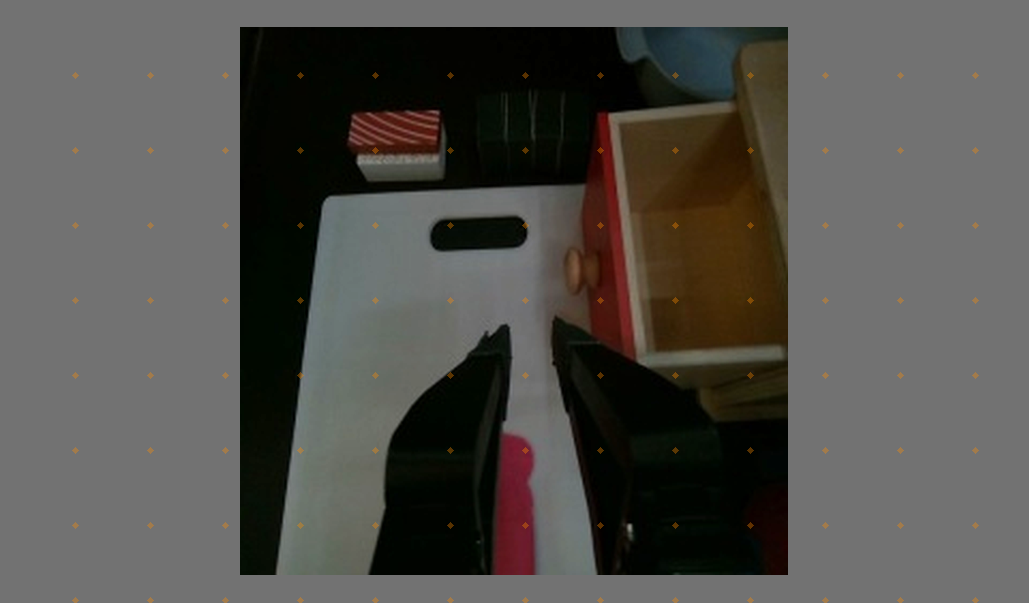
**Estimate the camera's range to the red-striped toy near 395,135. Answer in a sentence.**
The z-distance from the camera to the red-striped toy near 395,135 is 254 millimeters.

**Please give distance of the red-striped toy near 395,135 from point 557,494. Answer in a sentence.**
A string stretched from the red-striped toy near 395,135 to point 557,494 would measure 226 millimeters.

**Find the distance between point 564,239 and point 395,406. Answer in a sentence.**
The direct distance between point 564,239 and point 395,406 works out to 152 millimeters.

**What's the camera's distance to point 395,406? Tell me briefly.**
The picture puts point 395,406 at a depth of 231 millimeters.

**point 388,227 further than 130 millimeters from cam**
Yes

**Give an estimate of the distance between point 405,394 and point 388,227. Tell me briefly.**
Going straight from point 405,394 to point 388,227 covers 99 millimeters.

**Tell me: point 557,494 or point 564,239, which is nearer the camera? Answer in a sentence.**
Of point 564,239 and point 557,494, the one nearer the lens is point 557,494.

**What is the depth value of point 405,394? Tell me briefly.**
The z-distance from the camera to point 405,394 is 233 millimeters.

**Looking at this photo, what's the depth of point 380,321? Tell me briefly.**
Measured from the camera, point 380,321 is 246 millimeters away.

